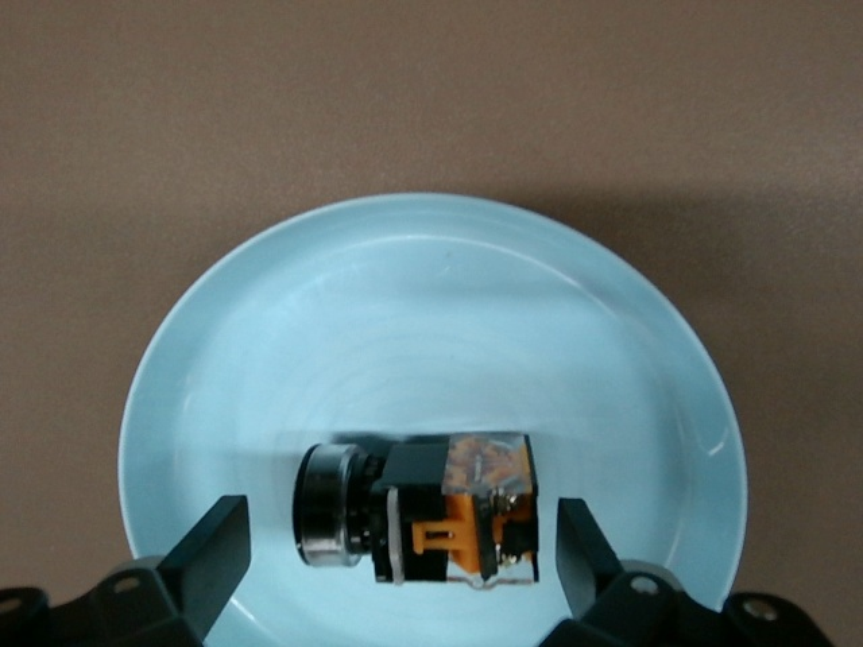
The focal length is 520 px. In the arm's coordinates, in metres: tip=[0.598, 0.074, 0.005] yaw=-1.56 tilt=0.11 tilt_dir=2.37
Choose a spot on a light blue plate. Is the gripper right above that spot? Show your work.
Light blue plate: at (433, 324)
Going straight down, the gripper lands at: (403, 526)
Gap right in the picture ~ 0.011 m
Gap up in the picture ~ 0.064 m
Picture right, in the arm's axes = (cos(yaw), sin(yaw)) = (cos(-1.56), sin(-1.56)) = (0.011, -1.000)
Picture up, in the arm's axes = (-sin(yaw), cos(yaw)) = (1.000, 0.011)
Move = gap right * picture right + gap up * picture up = 0.011 * (0.011, -1.000) + 0.064 * (1.000, 0.011) = (0.064, -0.010) m
Goal = tip + move = (0.598, 0.074) + (0.064, -0.010) = (0.662, 0.064) m
Length of the move = sqrt(0.064**2 + (-0.010)**2) = 0.065 m
Lined up (within 0.02 m)? 0.065 >= 0.02, so no
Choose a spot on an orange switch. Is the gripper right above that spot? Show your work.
Orange switch: at (453, 510)
Going straight down, the gripper lands at: (403, 526)
Gap right in the picture ~ 0.017 m
Gap up in the picture ~ 0.019 m
Picture right, in the arm's axes = (cos(yaw), sin(yaw)) = (cos(-1.56), sin(-1.56)) = (0.011, -1.000)
Picture up, in the arm's axes = (-sin(yaw), cos(yaw)) = (1.000, 0.011)
Move = gap right * picture right + gap up * picture up = 0.017 * (0.011, -1.000) + 0.019 * (1.000, 0.011) = (0.019, -0.017) m
Goal = tip + move = (0.598, 0.074) + (0.019, -0.017) = (0.617, 0.057) m
Length of the move = sqrt(0.019**2 + (-0.017)**2) = 0.025 m
Lined up (within 0.02 m)? 0.025 >= 0.02, so no
